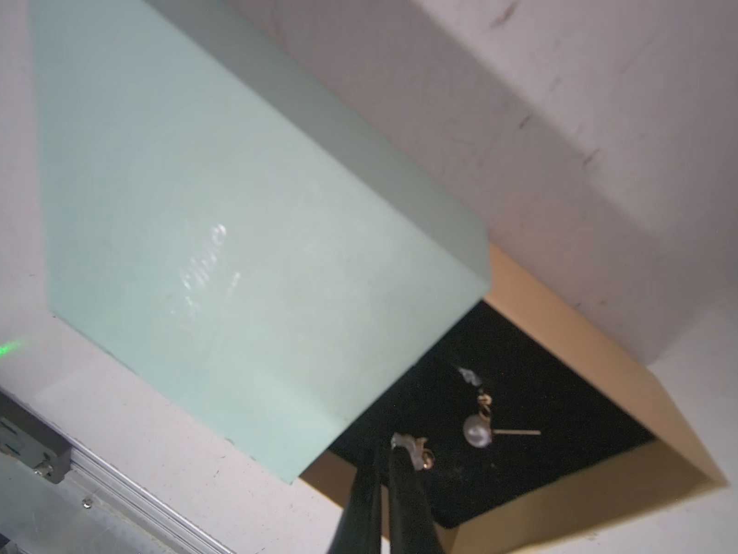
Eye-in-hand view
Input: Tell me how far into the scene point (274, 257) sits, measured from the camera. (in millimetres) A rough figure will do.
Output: 61mm.
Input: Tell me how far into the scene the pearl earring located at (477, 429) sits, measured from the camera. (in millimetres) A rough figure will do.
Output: 107mm.
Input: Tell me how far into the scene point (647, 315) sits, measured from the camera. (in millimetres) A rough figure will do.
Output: 83mm.
